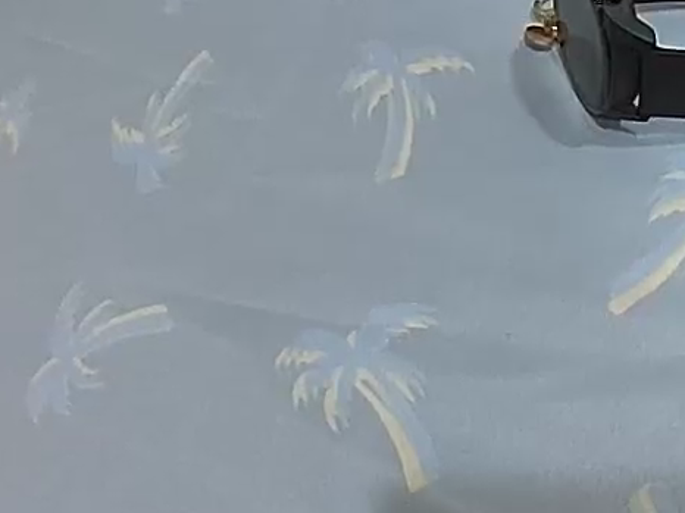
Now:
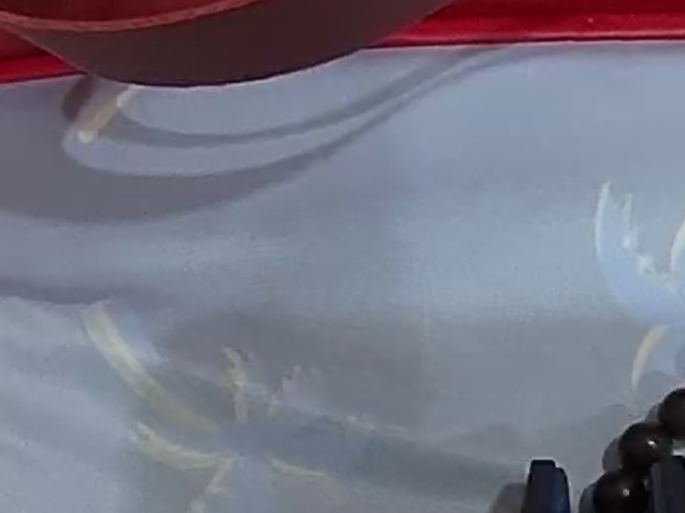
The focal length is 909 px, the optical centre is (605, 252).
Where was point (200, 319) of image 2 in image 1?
out of view
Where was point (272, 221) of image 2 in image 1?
out of view
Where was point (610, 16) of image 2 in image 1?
out of view
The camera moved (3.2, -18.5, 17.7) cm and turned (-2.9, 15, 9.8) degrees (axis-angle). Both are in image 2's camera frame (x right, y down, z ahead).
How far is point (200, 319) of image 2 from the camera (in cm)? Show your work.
In image 1: out of view, so can't triangulate
Depth by eye ≈ 14.0 cm
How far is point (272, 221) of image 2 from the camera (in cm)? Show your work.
In image 1: out of view, so can't triangulate
Depth by eye ≈ 15.2 cm
